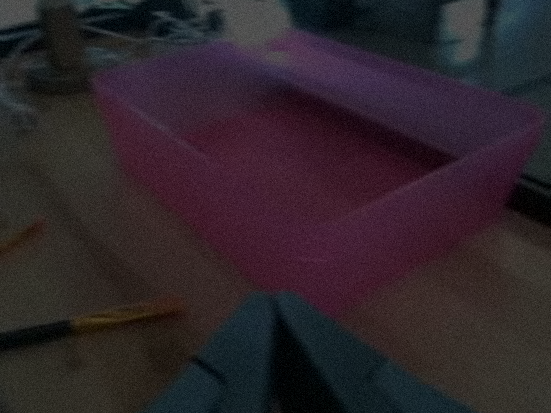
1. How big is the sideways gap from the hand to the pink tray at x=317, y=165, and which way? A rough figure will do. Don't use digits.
Right by five centimetres.
